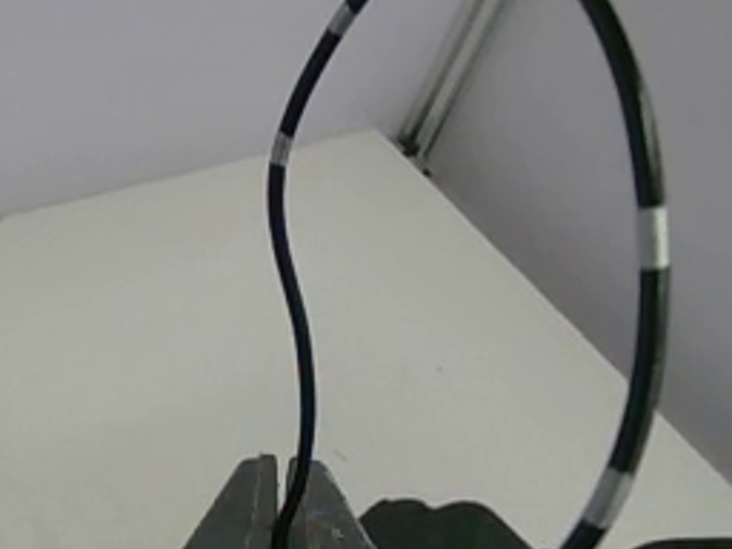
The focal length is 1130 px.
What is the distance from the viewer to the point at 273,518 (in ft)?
0.380

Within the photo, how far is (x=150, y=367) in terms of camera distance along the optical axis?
77.6 centimetres

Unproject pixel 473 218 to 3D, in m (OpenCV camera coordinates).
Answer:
(0.096, -0.055, 1.130)

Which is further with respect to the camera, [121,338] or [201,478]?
[121,338]

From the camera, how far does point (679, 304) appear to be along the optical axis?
3.261ft

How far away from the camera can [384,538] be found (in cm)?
38.3

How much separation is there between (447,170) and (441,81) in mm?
92

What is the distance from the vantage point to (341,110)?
1038 millimetres

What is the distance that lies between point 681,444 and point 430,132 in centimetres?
39.6

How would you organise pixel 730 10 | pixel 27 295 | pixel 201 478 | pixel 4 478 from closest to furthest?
pixel 4 478
pixel 201 478
pixel 27 295
pixel 730 10

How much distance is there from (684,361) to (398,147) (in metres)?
0.350

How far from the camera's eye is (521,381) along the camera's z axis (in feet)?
2.994

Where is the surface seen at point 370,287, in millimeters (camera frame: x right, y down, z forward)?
(-5, 11, 931)

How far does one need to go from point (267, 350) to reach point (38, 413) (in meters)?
0.186

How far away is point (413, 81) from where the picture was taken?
3.544 ft

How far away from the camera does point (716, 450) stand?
3.291ft

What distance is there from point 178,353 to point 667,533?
0.390 metres

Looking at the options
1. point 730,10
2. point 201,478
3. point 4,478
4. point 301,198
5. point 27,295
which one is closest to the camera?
point 4,478

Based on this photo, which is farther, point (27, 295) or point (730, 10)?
point (730, 10)

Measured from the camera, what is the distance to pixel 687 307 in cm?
99.0

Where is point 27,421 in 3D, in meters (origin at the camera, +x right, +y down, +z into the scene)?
(-0.224, 0.095, 0.704)

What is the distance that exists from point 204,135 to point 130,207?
0.087 metres
